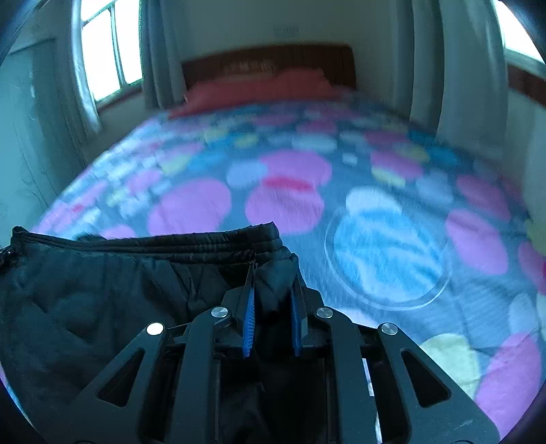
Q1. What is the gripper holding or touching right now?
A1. It seems to be gripping a piece of shiny black fabric.

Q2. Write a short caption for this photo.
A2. Gripper with black fabric beside a spotted bed

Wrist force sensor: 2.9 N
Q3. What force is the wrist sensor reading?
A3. The wrist sensor reads 2.9 N.

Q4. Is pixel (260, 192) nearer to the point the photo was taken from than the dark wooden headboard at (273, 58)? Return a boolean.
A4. true

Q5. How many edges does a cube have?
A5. Twelve edges

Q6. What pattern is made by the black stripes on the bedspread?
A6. The bedspread doesn't have black stripes; it is blue with round spots in pink, pale blue and other colours.

